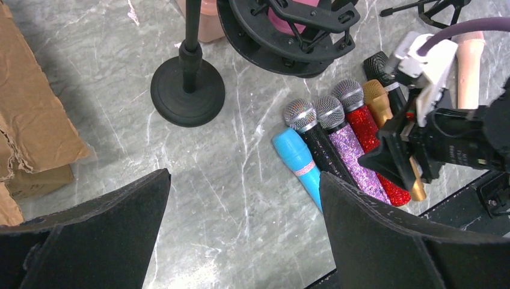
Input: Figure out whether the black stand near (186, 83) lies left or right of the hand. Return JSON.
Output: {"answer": "left"}
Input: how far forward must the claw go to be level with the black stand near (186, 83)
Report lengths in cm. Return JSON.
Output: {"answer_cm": 20.5}
